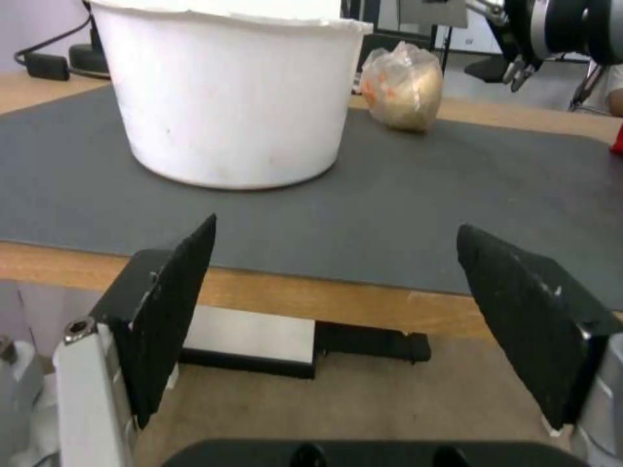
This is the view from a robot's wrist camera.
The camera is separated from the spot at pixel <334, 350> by 125.3 cm.
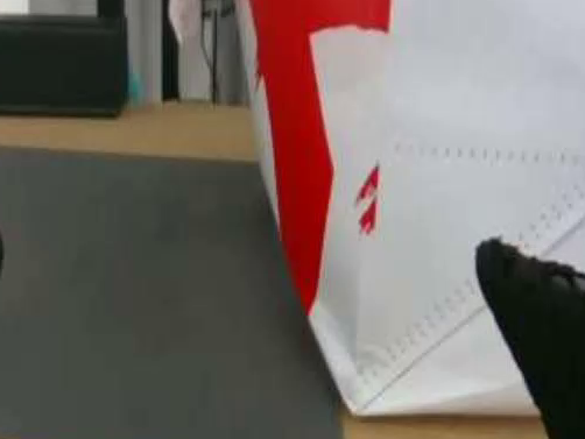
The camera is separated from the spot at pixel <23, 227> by 40.4 cm.
